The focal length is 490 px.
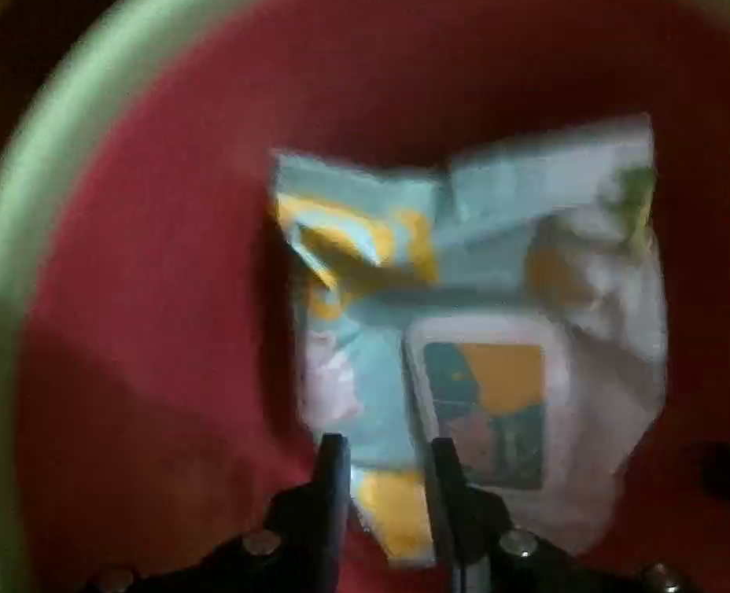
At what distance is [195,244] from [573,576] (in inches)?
4.47

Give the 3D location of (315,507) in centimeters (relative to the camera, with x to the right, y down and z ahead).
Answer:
(-1.0, 4.3, 9.1)

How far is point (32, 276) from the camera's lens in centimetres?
8.0

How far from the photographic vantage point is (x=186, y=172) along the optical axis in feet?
0.341

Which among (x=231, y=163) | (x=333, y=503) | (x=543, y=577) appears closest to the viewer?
(x=543, y=577)

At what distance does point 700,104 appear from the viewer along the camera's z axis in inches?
4.00

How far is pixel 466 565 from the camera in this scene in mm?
73

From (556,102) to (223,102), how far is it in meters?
0.087

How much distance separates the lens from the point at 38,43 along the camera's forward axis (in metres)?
0.112

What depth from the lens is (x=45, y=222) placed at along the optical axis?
0.257 ft

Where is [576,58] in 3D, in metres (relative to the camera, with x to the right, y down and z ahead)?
(0.054, -0.063, 0.106)

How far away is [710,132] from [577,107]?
0.135 ft

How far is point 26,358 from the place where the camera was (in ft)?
0.268

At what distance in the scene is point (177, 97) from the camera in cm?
8.8

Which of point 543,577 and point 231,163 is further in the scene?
point 231,163

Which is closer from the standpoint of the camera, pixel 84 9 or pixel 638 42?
pixel 638 42

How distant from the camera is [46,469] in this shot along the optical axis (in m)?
0.086

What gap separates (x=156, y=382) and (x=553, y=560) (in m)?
0.109

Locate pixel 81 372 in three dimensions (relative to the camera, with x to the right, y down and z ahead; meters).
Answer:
(-0.066, 0.017, 0.097)

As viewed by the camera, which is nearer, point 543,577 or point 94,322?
point 543,577

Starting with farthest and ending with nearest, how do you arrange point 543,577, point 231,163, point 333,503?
1. point 231,163
2. point 333,503
3. point 543,577

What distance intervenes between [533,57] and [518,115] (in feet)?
0.067
